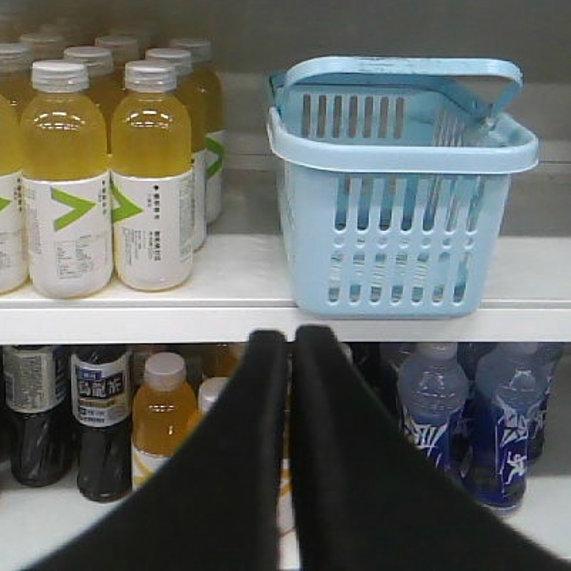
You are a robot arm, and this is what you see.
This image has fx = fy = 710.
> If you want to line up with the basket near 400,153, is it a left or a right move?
right
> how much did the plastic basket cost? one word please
unknown
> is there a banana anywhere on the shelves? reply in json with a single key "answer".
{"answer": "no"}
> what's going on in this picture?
a dark gripper points at a white two-level shelf holding various bottled drinks and a light blue plastic basket.
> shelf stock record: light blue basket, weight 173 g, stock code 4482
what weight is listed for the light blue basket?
the basket's listed weight is 173 g.
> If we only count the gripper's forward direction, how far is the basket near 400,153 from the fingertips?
0.359m
